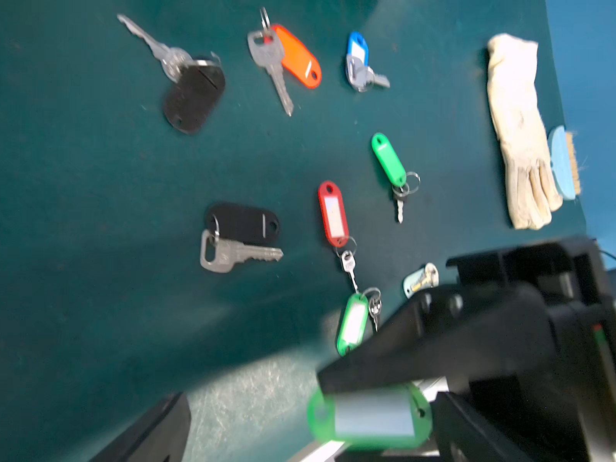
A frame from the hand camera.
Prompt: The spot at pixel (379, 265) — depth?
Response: 0.22 m

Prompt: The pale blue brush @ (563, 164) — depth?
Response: 0.44 m

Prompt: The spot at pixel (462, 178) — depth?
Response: 0.29 m

